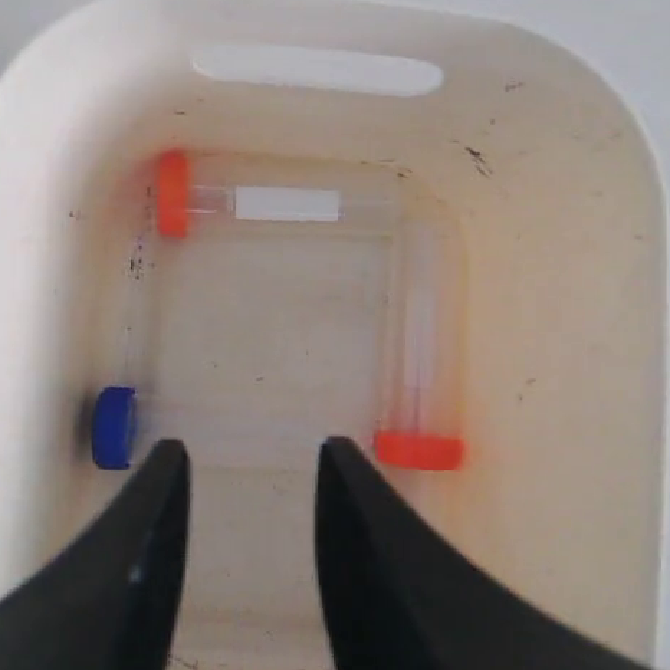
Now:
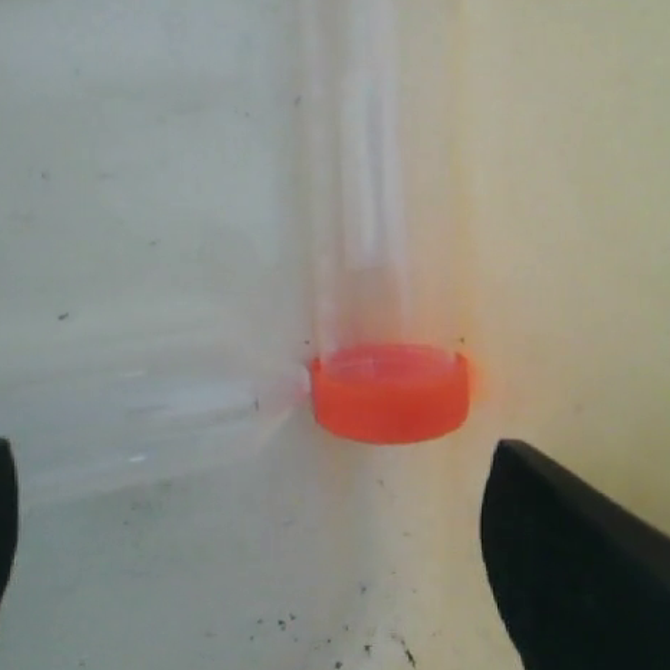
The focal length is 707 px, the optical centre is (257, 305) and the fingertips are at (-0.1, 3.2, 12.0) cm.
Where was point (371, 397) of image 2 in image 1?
[400, 441]
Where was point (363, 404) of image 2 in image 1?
[395, 445]
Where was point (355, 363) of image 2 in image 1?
[397, 429]
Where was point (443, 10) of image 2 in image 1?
[463, 266]
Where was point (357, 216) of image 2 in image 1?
[409, 359]
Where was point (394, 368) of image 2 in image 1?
[419, 433]
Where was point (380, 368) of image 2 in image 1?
[411, 433]
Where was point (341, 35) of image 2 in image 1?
[410, 273]
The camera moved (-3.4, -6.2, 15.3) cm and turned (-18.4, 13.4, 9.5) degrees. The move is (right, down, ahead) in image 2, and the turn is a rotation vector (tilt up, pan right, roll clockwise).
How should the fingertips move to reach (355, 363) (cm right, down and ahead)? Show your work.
Match in image 1: (397, 429)
Lens distortion: small
With the camera's turn undone = (397, 429) rotated by (18.4, -13.4, -9.5) degrees = (228, 189)
Disparity in y = 189 - 363 = -174 px
Pixels from centre = 189 - 305 = -116 px
Depth = (focal length * move down - pixels from centre * move ahead) / disparity = (707 * (-6.2) - (-116) * 15.3) / (-174) = (-4383.4 - (-1774.8)) / (-174) = -2608.6 / (-174) = 15.0 cm
Right of the camera = (x - centre x) * depth / focal length = (355 - 257) * 15.0 / 707 = 2.1 cm
Down from the camera = (y - centre y) * depth / focal length = (363 - 305) * 15.0 / 707 = 1.2 cm
Offset = (right, down, depth) - fingertips = (2.1, 1.2, 15.0) - (-0.1, 3.2, 12.0) = (2.2, -2.0, 3.0) cm
Between the fingers? no
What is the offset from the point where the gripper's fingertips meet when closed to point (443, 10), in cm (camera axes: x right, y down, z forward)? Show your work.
Match in image 1: (463, 266)
Lens distortion: small
With the camera's turn undone = (463, 266) rotated by (18.4, -13.4, -9.5) degrees = (272, 10)
Disparity in x = 272 - 443 = -171 px
Pixels from centre = 272 - 257 = 15 px
Depth = (focal length * move right - pixels from centre * move ahead) / disparity = (707 * (-3.4) - 15 * 15.3) / (-171) = (-2403.8 - 229.5) / (-171) = -2633.3 / (-171) = 15.4 cm
Right of the camera = (x - centre x) * depth / focal length = (443 - 257) * 15.4 / 707 = 4.1 cm
Down from the camera = (y - centre y) * depth / focal length = (10 - 305) * 15.4 / 707 = -6.4 cm
Offset = (right, down, depth) - fingertips = (4.1, -6.4, 15.4) - (-0.1, 3.2, 12.0) = (4.2, -9.6, 3.4) cm
Between the fingers? no
